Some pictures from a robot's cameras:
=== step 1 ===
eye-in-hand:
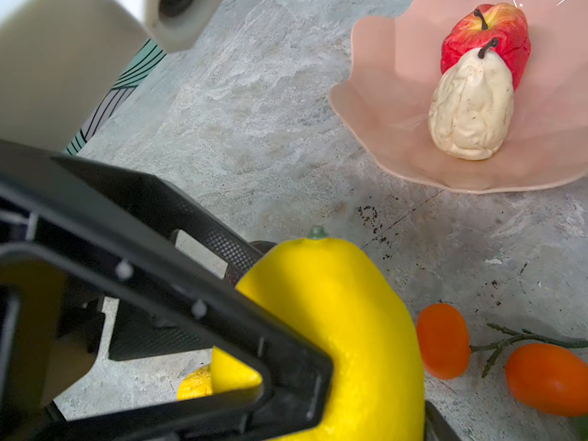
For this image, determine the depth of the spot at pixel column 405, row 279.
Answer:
Approx. 26.3cm.
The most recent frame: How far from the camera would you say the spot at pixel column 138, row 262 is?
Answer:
Approx. 6.2cm.
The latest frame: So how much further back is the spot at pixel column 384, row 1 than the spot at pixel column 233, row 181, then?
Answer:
Approx. 6.4cm.
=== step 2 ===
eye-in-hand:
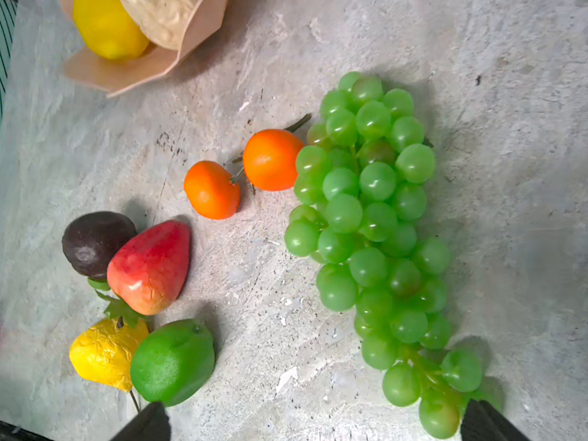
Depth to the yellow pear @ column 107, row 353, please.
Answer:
Approx. 27.1cm.
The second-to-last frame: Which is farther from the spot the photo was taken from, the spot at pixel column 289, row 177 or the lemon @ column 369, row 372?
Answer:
The spot at pixel column 289, row 177.
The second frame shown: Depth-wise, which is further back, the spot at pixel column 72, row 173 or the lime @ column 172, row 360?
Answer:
The spot at pixel column 72, row 173.
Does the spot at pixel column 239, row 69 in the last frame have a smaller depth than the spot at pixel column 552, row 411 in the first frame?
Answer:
No.
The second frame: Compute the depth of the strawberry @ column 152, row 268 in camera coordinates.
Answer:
Approx. 26.5cm.
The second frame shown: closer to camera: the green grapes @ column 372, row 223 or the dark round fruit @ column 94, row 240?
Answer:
The green grapes.
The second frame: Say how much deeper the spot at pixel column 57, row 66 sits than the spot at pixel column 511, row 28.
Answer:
Approx. 35.4cm.
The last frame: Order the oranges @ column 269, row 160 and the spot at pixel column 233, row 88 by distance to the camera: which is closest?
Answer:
The oranges @ column 269, row 160.
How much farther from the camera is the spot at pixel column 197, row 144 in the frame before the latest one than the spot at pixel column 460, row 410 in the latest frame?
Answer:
29.8cm.
